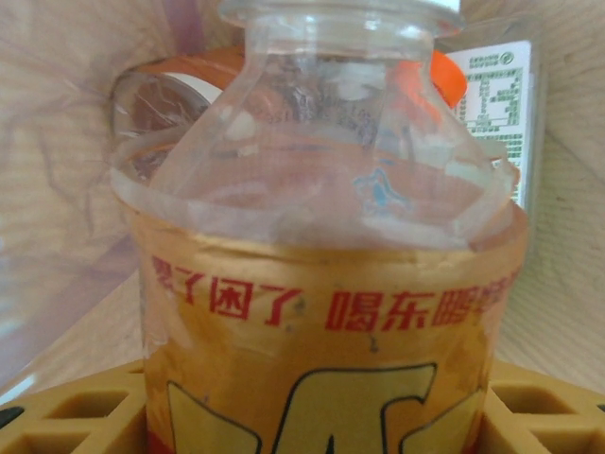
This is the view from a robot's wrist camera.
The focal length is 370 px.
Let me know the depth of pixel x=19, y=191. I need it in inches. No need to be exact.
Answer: It's 4 in away.
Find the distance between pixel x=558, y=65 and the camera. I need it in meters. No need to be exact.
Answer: I'd say 0.19 m.
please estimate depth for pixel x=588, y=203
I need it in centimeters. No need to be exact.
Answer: The depth is 18 cm.
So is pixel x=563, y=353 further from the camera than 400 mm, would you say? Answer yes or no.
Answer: No
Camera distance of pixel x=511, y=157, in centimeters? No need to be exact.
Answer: 17 cm or so.
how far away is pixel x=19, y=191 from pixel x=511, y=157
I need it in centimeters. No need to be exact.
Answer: 19 cm
